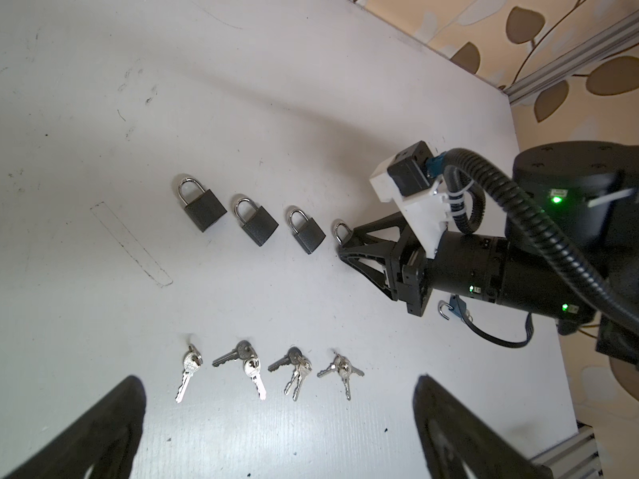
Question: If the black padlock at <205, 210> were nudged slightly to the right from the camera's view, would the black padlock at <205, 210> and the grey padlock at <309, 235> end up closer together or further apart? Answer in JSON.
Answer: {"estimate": "closer together"}

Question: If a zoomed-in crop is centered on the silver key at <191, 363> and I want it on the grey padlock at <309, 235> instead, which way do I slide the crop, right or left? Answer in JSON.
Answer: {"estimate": "right"}

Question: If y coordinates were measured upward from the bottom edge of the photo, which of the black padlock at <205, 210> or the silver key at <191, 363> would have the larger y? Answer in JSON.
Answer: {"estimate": "the black padlock"}

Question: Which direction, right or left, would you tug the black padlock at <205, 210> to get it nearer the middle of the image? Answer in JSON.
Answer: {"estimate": "right"}

